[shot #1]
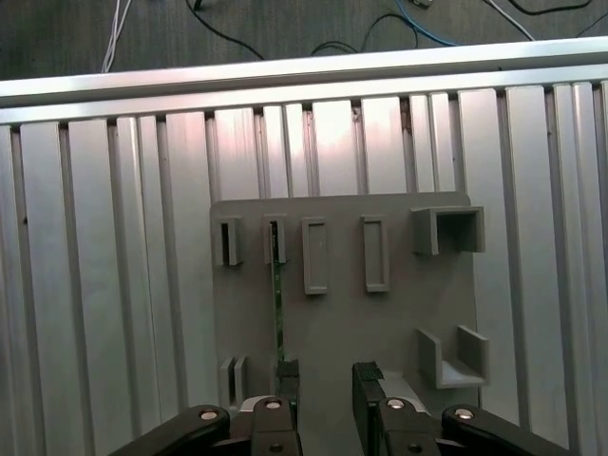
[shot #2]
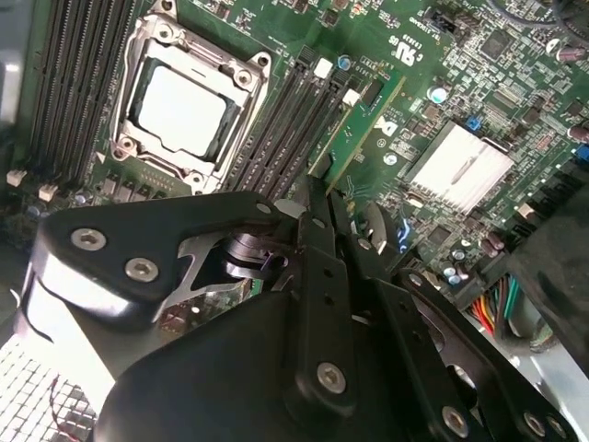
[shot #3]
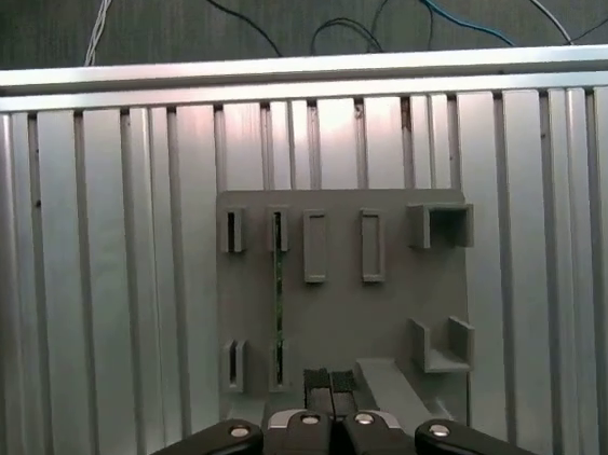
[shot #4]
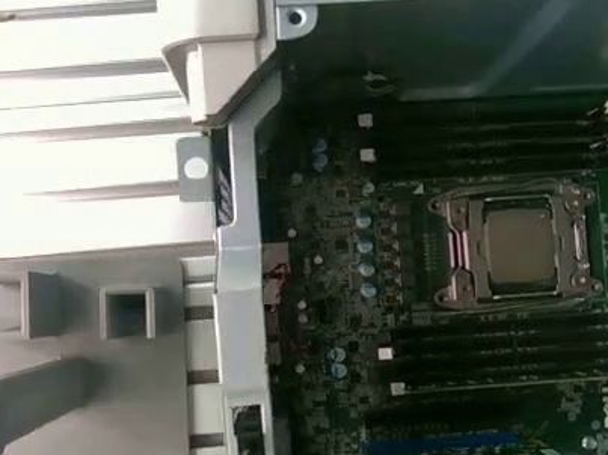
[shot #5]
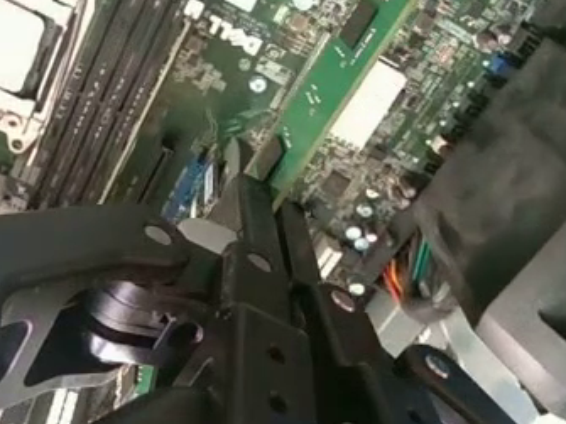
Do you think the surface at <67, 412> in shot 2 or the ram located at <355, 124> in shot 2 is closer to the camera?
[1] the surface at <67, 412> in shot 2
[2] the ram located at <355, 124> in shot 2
2
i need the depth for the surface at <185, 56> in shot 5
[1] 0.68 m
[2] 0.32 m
2
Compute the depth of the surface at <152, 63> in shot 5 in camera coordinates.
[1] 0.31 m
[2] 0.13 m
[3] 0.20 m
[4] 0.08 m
1
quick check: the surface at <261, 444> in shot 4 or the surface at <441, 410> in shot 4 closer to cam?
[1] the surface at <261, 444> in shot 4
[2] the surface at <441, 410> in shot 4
1
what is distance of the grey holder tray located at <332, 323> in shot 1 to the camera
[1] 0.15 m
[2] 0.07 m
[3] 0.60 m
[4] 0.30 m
4
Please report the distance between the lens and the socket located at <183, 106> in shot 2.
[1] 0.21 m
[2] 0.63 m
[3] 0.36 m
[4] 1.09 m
1
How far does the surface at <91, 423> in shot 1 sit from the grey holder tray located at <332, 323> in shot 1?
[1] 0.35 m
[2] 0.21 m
2
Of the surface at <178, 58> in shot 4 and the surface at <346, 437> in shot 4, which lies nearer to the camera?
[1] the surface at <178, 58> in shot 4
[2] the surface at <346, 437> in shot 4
1
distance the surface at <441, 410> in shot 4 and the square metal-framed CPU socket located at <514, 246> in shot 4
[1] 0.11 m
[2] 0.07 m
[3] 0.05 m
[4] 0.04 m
1
